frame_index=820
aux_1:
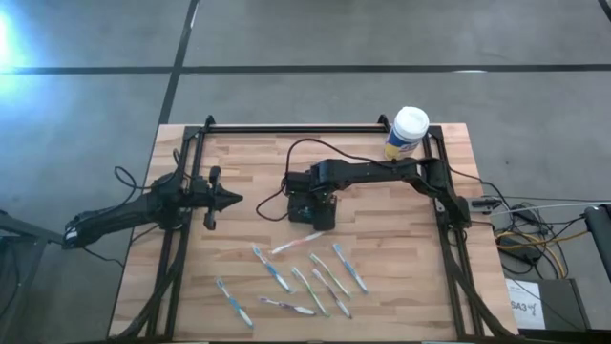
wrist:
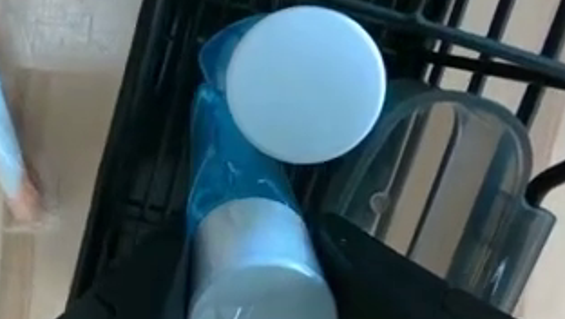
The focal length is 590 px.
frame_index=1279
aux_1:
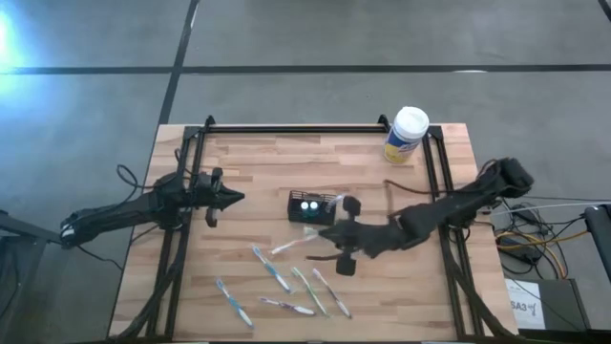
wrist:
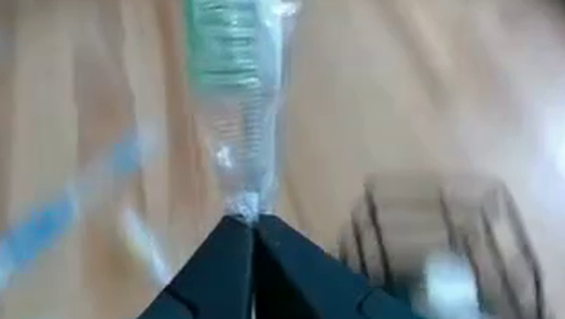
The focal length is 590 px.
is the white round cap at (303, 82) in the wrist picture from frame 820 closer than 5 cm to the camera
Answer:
no
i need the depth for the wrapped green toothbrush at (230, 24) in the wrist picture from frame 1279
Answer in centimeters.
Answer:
approx. 11.7 cm
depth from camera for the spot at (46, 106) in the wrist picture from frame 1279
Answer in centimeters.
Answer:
approx. 40.5 cm
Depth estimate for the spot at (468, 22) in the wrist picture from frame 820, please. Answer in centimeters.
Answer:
approx. 18.7 cm
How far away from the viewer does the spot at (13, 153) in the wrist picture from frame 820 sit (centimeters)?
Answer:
approx. 17.3 cm
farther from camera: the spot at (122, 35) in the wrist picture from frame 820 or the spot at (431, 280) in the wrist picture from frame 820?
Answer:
the spot at (122, 35) in the wrist picture from frame 820
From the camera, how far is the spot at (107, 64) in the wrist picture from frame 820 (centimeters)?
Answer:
approx. 17.3 cm
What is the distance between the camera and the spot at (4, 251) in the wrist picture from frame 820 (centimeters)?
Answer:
approx. 18.3 cm
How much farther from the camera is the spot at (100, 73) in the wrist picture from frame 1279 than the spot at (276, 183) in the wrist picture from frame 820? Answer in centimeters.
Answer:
33.1 cm
